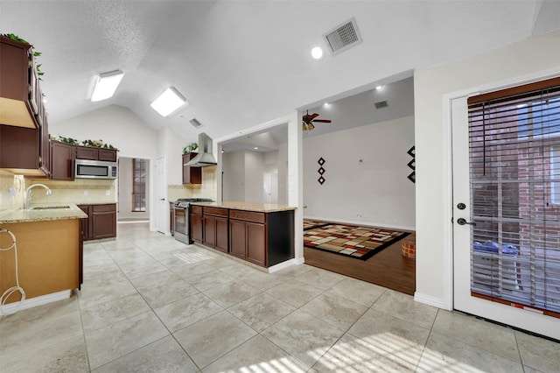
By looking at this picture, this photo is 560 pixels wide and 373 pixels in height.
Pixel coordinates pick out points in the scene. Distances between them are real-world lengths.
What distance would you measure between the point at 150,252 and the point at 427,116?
4.96 metres

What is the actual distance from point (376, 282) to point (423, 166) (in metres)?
1.55

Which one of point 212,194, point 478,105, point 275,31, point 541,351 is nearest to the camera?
point 541,351

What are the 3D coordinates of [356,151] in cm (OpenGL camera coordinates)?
(246, 111, -718)

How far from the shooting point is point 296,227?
3.67 meters

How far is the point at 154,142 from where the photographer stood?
6746mm

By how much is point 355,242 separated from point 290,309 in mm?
2951

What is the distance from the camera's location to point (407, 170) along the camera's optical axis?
6.15 meters

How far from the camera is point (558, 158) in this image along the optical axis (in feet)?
5.77

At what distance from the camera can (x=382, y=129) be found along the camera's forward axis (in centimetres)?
657

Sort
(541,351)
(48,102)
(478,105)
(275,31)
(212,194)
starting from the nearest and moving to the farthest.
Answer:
(541,351)
(478,105)
(275,31)
(48,102)
(212,194)

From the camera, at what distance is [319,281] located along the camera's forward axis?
9.60 feet

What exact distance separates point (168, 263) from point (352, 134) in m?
6.25

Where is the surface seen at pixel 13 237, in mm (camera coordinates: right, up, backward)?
(-2543, -488, -2133)

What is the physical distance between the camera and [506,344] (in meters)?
1.72

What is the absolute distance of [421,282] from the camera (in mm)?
2391

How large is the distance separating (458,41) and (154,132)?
23.6 ft

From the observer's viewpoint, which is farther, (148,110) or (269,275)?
(148,110)

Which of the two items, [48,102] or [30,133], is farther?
[48,102]

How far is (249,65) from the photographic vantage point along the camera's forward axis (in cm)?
329

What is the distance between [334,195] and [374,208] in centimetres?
141

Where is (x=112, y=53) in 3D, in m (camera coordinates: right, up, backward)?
(-2.37, 1.88, -3.17)

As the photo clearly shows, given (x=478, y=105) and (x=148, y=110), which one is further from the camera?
(x=148, y=110)
